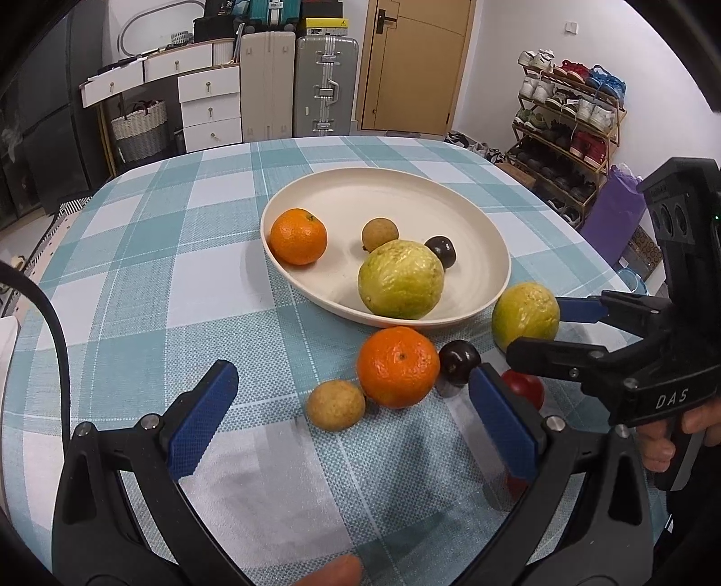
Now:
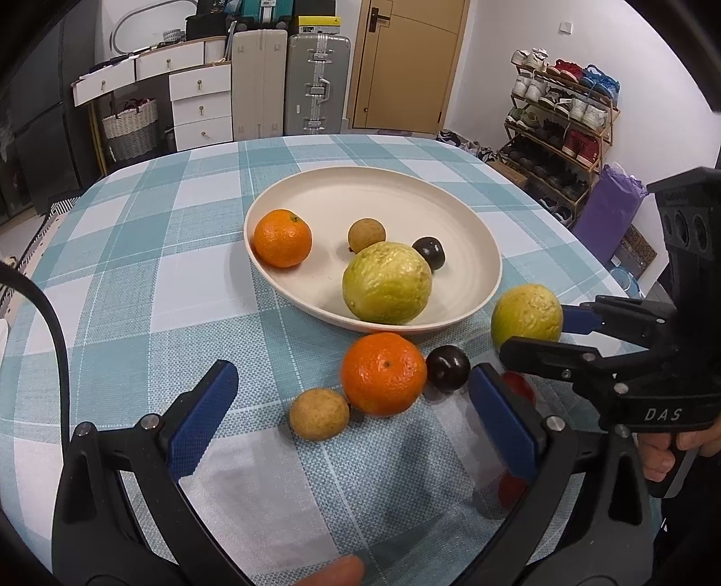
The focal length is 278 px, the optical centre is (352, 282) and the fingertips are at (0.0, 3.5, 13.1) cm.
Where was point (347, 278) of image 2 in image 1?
[363, 274]
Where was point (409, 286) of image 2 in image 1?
[423, 281]
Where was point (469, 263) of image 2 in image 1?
[479, 261]
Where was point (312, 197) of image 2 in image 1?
[326, 197]
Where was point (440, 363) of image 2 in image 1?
[451, 357]
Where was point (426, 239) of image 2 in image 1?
[437, 238]
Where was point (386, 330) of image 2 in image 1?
[401, 324]
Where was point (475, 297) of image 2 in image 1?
[485, 294]
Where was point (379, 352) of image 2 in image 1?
[394, 344]
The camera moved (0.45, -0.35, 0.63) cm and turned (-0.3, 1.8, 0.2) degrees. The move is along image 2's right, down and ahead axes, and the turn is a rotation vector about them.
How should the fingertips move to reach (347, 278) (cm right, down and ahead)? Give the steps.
Match in image 1: (363, 274)
Lens distortion: small
With the camera's turn undone = (363, 274) rotated by (0.3, -1.8, -0.2) degrees = (354, 273)
Parallax in x = 354 - 347 = 7 px, too small to triangulate
Depth by eye: about 17.0 cm
Right of the camera = (x - centre x) * depth / focal length = (347 - 352) * 17.0 / 278 = -0.3 cm
Down from the camera = (y - centre y) * depth / focal length = (278 - 282) * 17.0 / 278 = -0.2 cm
From the fingertips = (right, down, depth) - fingertips = (-0.3, -0.2, 17.0) - (0.0, 3.5, 13.1) = (-0.3, -3.7, 3.9) cm
Between the fingers? no
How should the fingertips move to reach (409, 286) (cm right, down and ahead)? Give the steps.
Match in image 1: (423, 281)
Lens distortion: small
With the camera's turn undone = (423, 281) rotated by (0.3, -1.8, -0.2) degrees = (414, 279)
Parallax in y = 279 - 286 = -7 px, too small to triangulate
Depth by eye: about 15.6 cm
Right of the camera = (x - centre x) * depth / focal length = (409 - 352) * 15.6 / 278 = 3.2 cm
Down from the camera = (y - centre y) * depth / focal length = (286 - 282) * 15.6 / 278 = 0.2 cm
From the fingertips = (right, down, depth) - fingertips = (3.2, 0.2, 15.6) - (0.0, 3.5, 13.1) = (3.2, -3.3, 2.5) cm
Between the fingers? no
